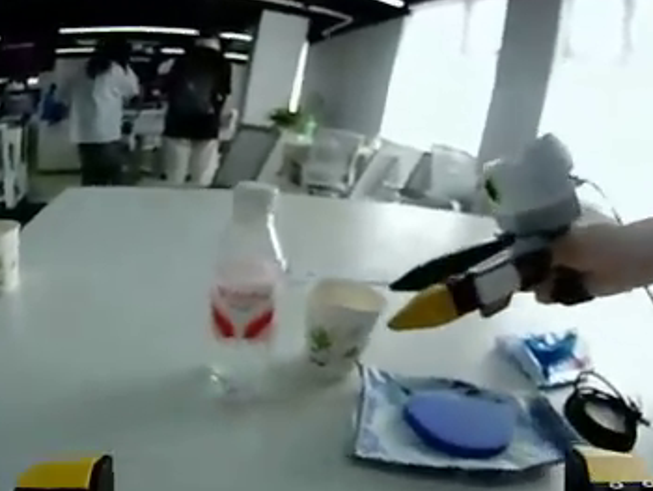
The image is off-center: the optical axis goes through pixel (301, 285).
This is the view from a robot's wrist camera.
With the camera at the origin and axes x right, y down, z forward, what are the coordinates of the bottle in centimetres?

[-5.4, -1.6, 27.5]

